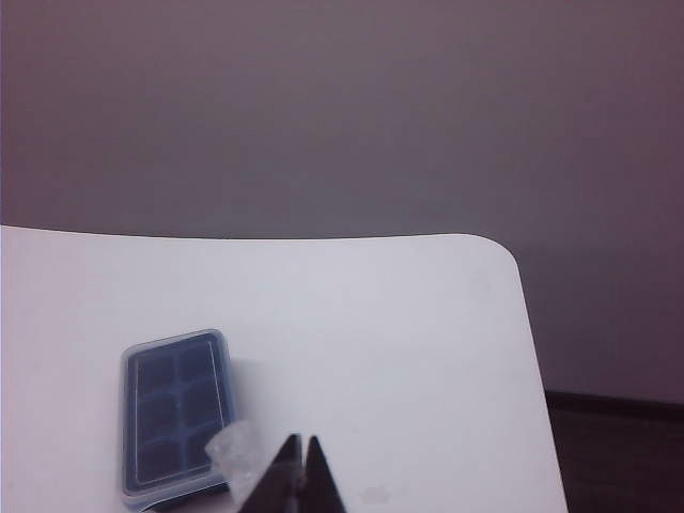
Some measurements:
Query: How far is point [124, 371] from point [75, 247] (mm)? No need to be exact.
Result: 230
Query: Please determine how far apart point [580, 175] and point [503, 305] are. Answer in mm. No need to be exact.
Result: 454
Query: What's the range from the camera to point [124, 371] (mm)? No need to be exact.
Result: 324
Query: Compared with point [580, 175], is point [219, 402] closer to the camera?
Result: Yes
